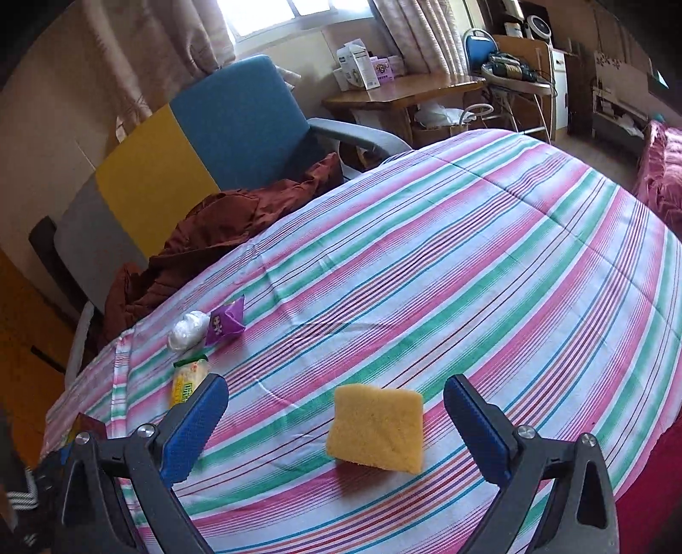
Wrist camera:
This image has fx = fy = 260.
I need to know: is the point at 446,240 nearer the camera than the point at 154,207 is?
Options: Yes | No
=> Yes
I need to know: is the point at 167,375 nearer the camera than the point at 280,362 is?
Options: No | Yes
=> No
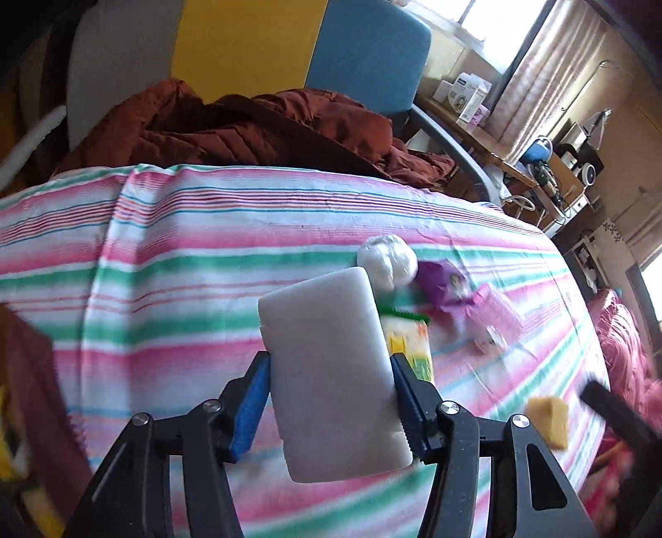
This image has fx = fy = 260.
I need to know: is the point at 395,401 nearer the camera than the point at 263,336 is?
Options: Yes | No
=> Yes
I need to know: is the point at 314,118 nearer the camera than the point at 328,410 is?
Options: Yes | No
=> No
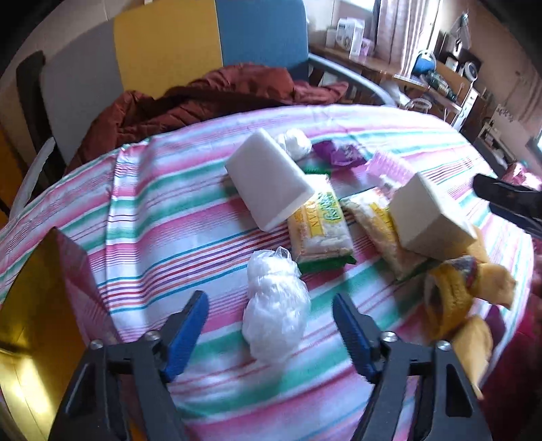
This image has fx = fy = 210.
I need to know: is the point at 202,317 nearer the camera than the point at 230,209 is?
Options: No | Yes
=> Yes
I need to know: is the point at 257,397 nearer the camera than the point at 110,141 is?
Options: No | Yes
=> Yes
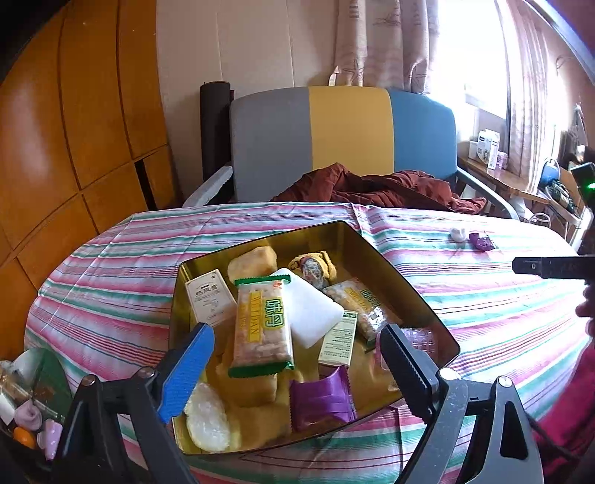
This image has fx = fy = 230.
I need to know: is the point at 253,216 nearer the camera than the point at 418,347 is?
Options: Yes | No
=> No
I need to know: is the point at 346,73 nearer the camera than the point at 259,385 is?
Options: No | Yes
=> No
